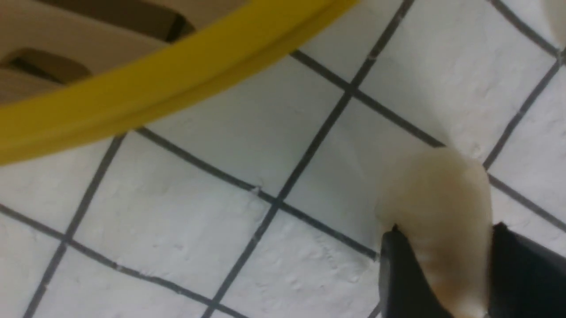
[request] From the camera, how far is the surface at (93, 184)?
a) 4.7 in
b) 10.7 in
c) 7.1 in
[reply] a) 4.7 in
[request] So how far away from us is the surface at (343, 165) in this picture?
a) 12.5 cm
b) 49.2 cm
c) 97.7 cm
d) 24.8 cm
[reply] a) 12.5 cm
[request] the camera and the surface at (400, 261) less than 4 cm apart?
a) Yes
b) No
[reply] b) No
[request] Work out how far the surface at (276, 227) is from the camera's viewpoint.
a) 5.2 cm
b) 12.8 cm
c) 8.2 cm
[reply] b) 12.8 cm
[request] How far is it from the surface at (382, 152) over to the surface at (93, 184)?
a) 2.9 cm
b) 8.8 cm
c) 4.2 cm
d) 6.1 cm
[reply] b) 8.8 cm
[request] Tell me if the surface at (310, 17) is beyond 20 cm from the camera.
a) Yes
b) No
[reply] b) No
